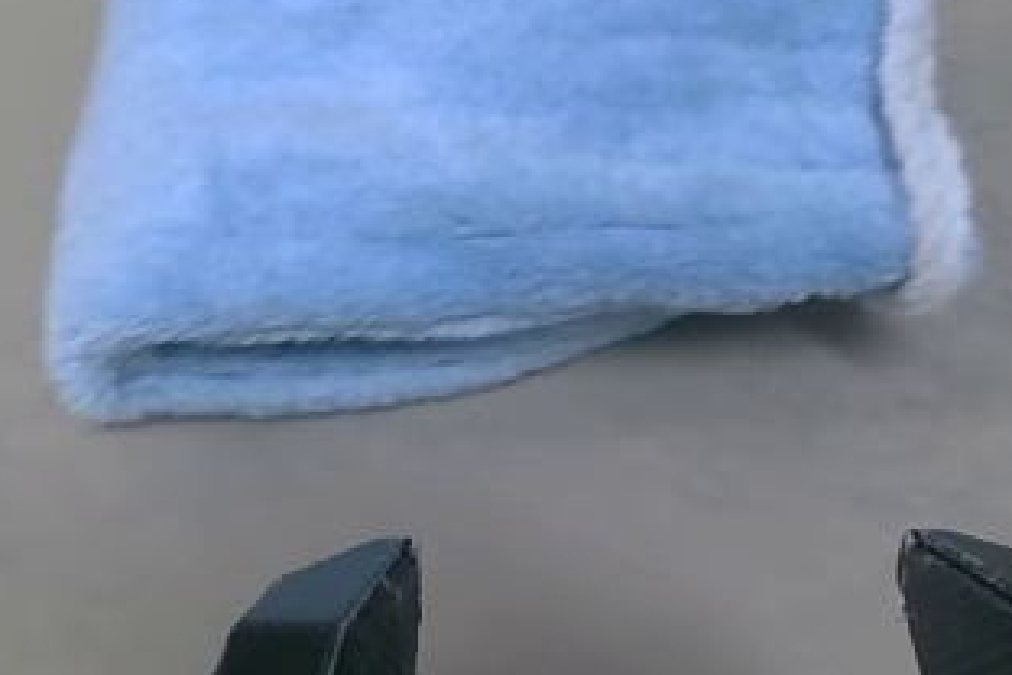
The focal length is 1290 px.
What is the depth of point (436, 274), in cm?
18.6
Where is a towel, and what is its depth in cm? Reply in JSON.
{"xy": [517, 56], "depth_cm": 20.0}
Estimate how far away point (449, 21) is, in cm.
20.4
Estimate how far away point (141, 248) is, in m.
0.182
